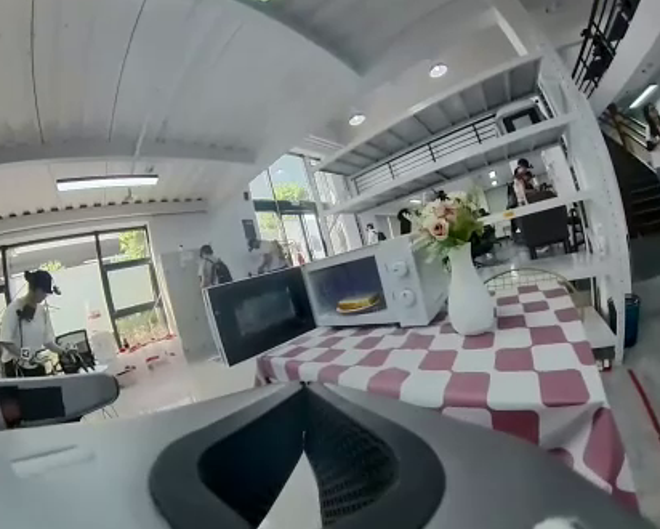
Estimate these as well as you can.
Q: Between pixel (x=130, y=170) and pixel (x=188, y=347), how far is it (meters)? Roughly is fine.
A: 2.7 m
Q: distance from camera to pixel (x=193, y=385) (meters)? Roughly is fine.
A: 2.4 m
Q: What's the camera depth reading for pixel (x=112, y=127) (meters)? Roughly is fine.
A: 1.7 m
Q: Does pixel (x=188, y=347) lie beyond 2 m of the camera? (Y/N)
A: Y
